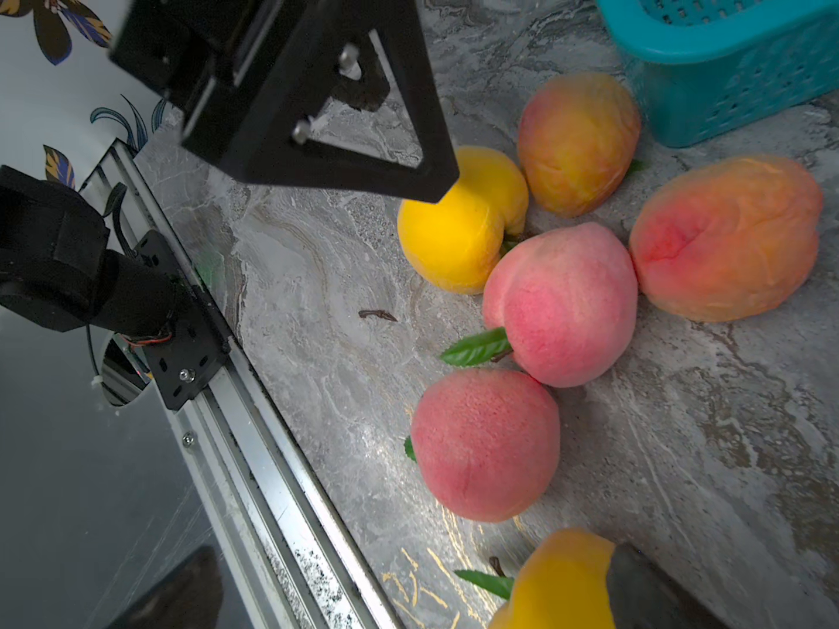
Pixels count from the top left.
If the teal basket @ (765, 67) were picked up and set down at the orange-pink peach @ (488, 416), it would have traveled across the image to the left.
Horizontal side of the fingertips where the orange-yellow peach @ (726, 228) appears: right
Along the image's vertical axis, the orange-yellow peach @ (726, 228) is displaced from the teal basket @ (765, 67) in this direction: down.
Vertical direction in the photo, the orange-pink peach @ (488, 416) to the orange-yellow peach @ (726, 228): up.
